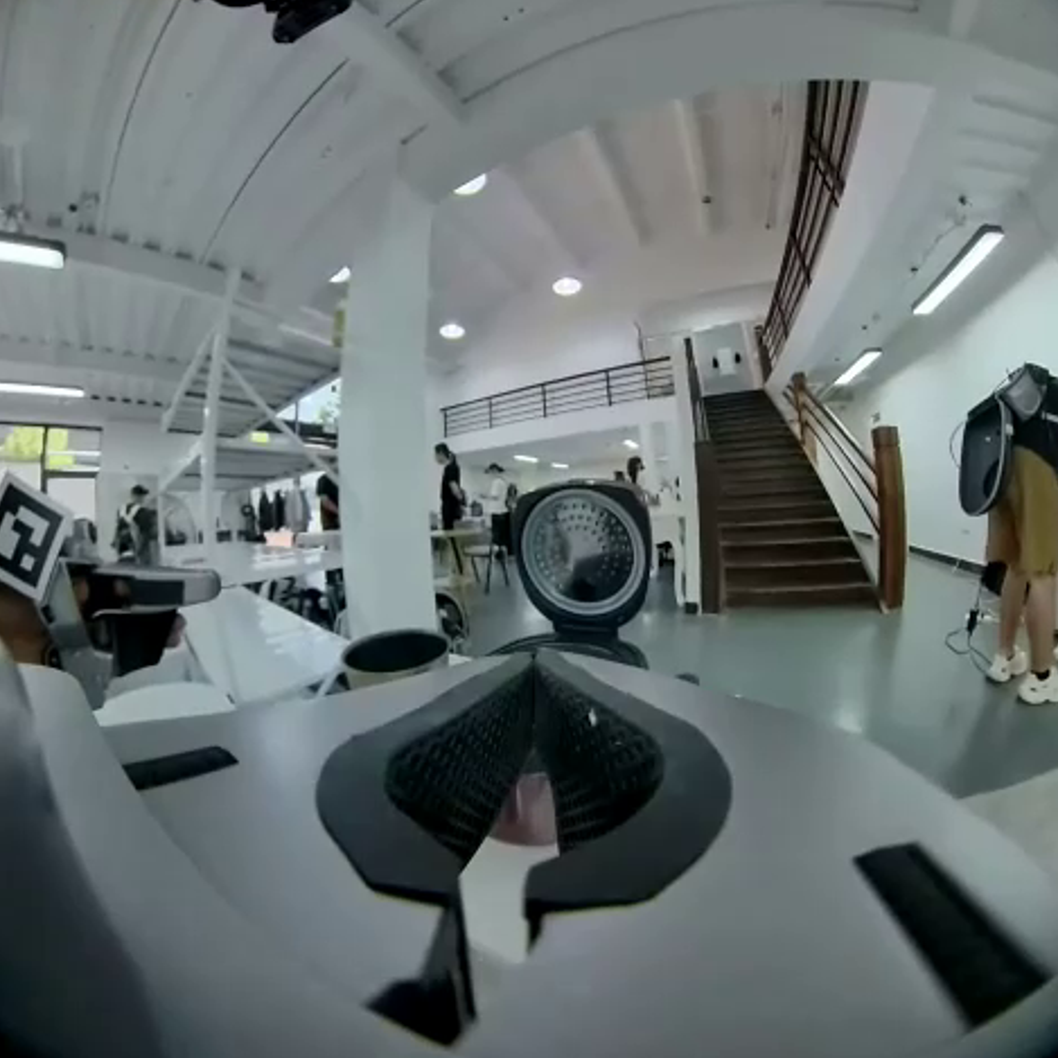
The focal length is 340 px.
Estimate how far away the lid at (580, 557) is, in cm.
63.5
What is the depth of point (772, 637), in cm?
181.6
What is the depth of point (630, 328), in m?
5.90
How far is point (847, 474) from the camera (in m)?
2.46
